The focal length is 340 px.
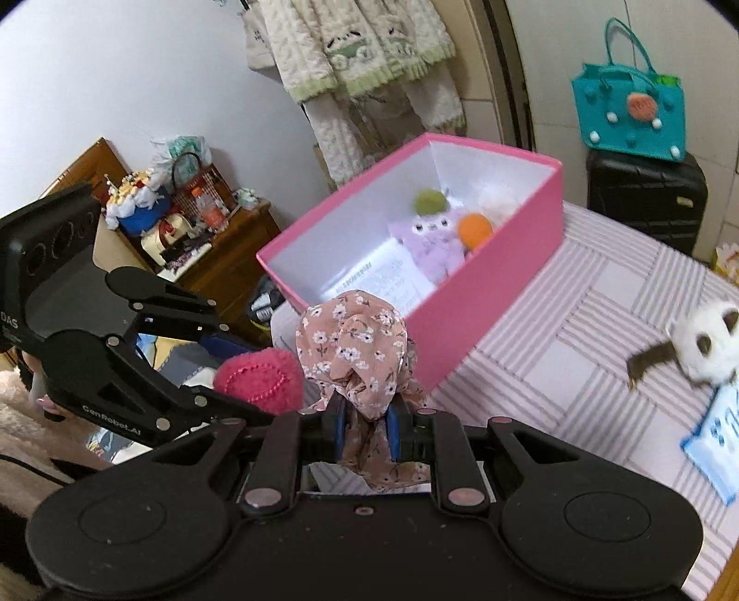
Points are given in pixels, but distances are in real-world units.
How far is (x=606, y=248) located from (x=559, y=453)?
0.378 m

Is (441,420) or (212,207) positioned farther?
(212,207)

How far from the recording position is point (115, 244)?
36.95 inches

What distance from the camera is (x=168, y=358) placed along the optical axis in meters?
0.863

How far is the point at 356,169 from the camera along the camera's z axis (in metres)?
1.003

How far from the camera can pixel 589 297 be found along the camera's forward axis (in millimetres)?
308

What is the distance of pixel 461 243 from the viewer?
0.381 meters

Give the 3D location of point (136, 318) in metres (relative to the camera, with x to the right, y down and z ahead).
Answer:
(-0.140, -0.002, 0.181)

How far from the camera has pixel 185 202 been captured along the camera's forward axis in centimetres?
110.1

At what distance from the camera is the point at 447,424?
9.1cm

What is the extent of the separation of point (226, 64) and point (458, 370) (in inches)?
57.65

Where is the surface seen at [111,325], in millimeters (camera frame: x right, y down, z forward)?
(-147, 2, 163)

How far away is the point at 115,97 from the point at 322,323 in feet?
4.647

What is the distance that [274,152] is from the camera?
137.9 cm

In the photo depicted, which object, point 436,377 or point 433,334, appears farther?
point 436,377

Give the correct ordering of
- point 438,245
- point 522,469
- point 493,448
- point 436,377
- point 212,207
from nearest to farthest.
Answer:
point 522,469, point 493,448, point 436,377, point 438,245, point 212,207

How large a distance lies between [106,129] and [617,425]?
156.8cm
